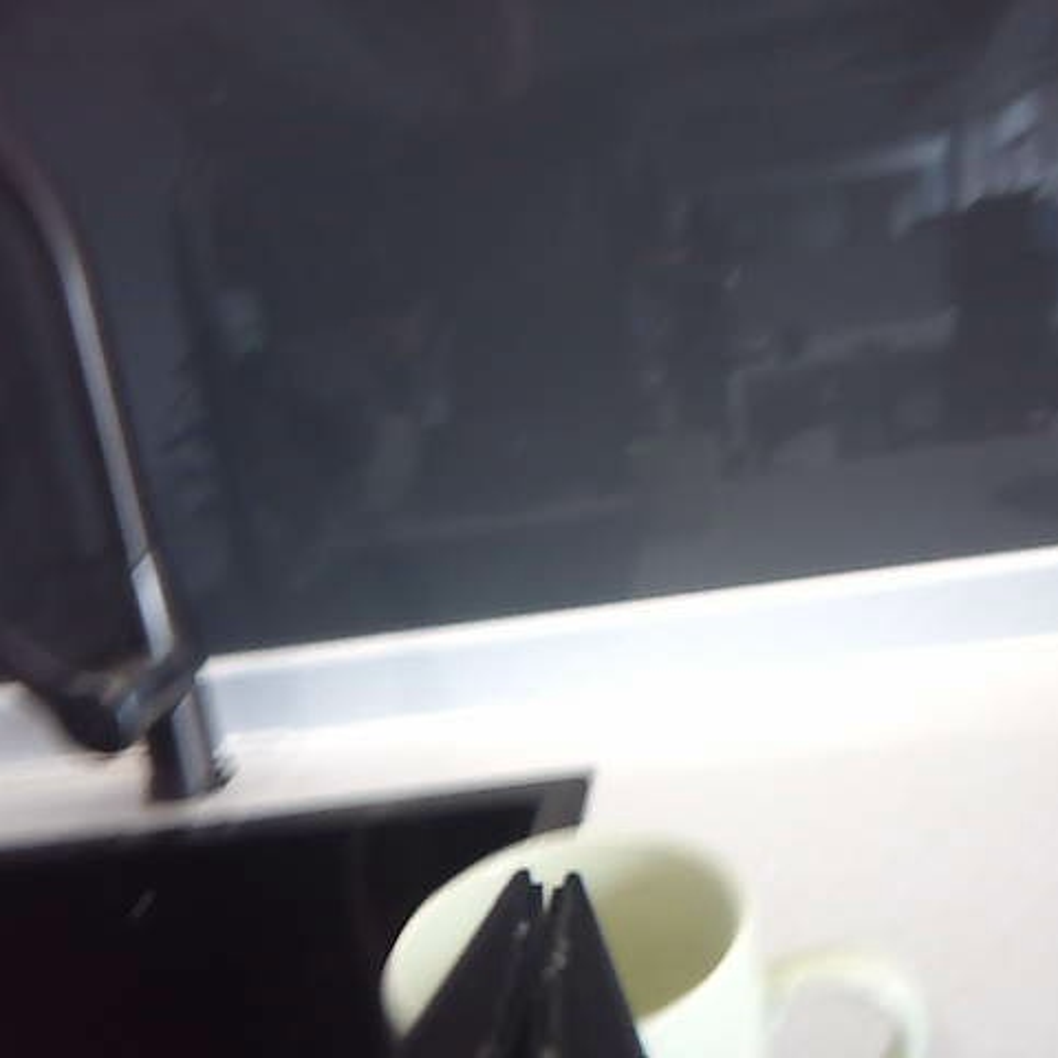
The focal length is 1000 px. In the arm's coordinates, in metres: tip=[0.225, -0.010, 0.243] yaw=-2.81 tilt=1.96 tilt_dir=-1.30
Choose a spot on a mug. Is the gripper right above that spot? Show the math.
Mug: at (679, 924)
Going straight down, the gripper lands: below the picture
Error right in the picture ~ 0.003 m
Error up in the picture ~ 0.164 m
Picture right, in the arm's axes = (cos(yaw), sin(yaw)) = (cos(-2.81), sin(-2.81)) = (-0.946, -0.326)
Picture up, in the arm's axes = (-sin(yaw), cos(yaw)) = (0.326, -0.946)
Move = error right * picture right + error up * picture up = 0.003 * (-0.946, -0.326) + 0.164 * (0.326, -0.946) = (0.051, -0.156) m
New position = tip + move = (0.225, -0.010) + (0.051, -0.156) = (0.276, -0.166) m
Length of the move = sqrt(0.051**2 + (-0.156)**2) = 0.164 m
Lined up (within 0.02 m)? 0.164 >= 0.02, so no
